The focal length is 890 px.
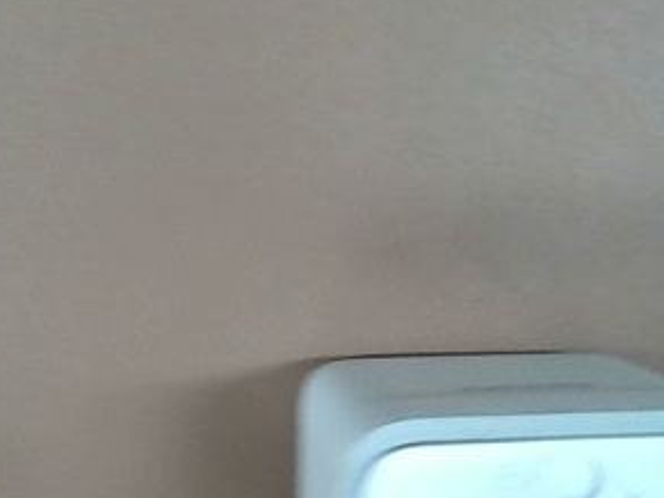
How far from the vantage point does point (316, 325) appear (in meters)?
0.373

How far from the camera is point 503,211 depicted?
15.05 inches

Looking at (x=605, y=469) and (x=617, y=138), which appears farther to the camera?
(x=617, y=138)

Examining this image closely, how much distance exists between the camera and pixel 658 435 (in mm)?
270

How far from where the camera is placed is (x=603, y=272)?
15.42 inches

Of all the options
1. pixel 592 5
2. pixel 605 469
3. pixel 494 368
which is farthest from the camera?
pixel 592 5

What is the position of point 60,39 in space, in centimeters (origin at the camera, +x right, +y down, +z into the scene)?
(-10.5, -8.0, 34.7)

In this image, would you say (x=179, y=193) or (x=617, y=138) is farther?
(x=617, y=138)

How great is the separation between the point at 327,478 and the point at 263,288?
104 mm

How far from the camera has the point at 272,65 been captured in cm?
36.2

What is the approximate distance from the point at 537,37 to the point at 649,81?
5.2cm

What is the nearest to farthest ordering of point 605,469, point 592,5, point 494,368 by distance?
point 605,469
point 494,368
point 592,5

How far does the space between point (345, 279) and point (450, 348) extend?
56mm

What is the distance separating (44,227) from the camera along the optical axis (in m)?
0.352

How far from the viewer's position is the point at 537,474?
0.266 meters

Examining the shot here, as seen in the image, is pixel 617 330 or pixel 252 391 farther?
pixel 617 330

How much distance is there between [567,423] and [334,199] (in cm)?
14.5

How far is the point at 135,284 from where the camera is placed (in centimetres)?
36.0

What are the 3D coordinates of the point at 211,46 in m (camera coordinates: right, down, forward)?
(-0.048, -0.078, 0.357)

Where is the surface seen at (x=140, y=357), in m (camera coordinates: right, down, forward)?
(-0.080, 0.045, 0.363)

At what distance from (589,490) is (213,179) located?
187 mm

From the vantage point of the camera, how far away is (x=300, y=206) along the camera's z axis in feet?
1.207

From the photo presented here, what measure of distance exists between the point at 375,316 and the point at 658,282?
0.126 meters
